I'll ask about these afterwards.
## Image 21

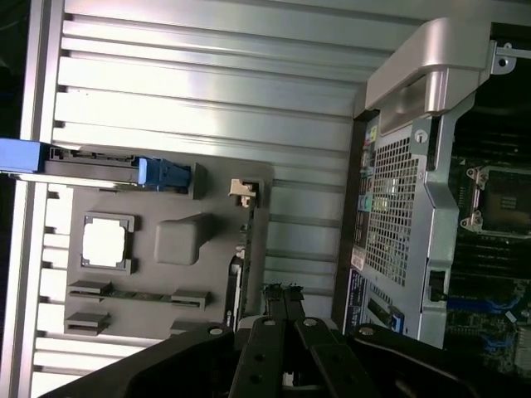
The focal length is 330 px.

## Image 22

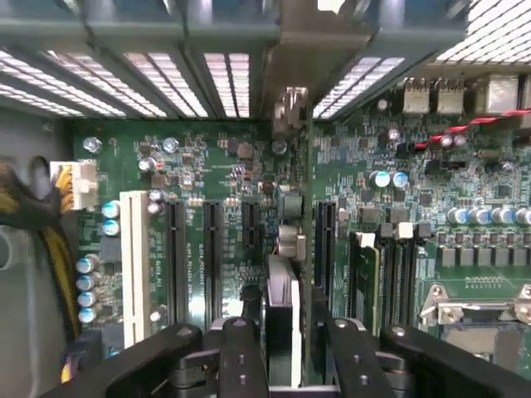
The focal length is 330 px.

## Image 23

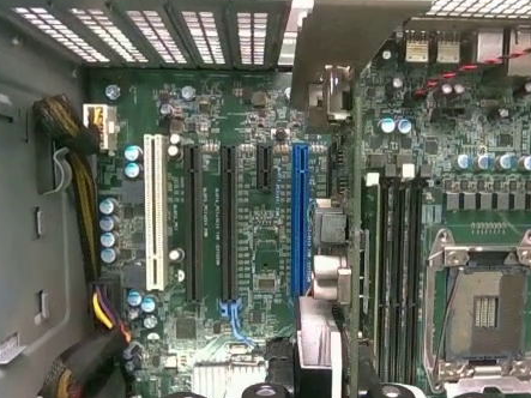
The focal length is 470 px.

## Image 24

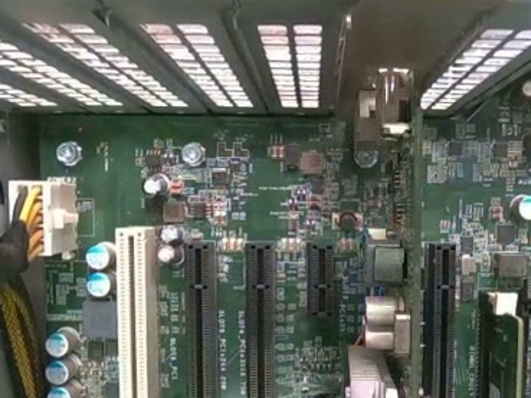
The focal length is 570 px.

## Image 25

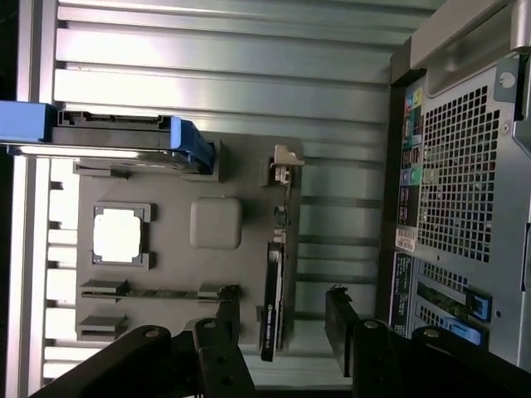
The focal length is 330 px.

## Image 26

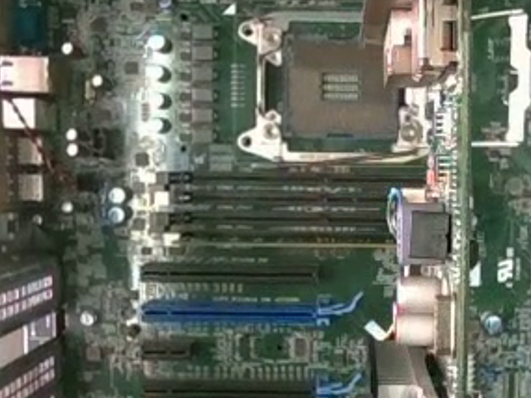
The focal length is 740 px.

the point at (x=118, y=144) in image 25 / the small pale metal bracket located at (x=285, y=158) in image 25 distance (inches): 3.8
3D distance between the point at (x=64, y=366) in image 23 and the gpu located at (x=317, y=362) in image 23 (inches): 5.6
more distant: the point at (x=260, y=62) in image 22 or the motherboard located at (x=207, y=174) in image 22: motherboard located at (x=207, y=174) in image 22
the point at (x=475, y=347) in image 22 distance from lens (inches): 7.4
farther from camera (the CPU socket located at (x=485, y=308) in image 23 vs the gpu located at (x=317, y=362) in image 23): CPU socket
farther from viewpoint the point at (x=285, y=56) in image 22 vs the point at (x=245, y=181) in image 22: point at (x=245, y=181) in image 22
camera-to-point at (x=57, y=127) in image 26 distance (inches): 15.2
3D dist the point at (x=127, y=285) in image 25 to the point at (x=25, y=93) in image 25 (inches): 8.4
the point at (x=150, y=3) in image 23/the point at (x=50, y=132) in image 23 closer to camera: point at (x=150, y=3) in image 23
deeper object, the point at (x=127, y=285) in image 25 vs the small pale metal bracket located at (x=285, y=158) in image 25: point at (x=127, y=285) in image 25
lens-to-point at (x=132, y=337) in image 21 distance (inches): 14.6
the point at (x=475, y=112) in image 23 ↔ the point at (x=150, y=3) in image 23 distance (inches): 7.7
